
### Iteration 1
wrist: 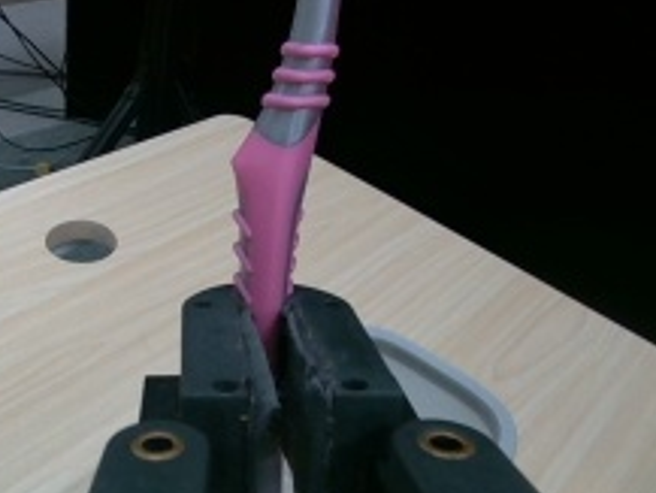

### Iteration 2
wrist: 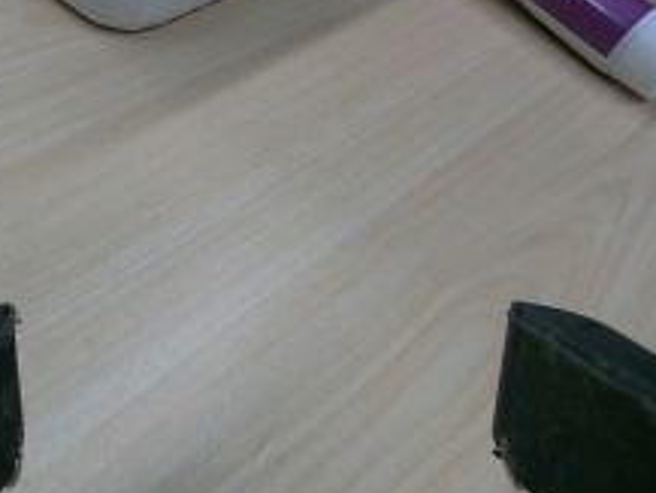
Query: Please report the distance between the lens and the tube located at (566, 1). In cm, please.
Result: ~30.4 cm.
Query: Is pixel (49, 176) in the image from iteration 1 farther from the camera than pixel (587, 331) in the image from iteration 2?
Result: Yep.
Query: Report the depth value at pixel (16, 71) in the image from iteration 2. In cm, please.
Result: ~20.7 cm.
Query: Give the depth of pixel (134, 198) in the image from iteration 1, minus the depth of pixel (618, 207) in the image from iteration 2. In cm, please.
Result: 23.8 cm.
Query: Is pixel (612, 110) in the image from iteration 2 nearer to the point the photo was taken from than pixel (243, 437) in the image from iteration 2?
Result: Nope.
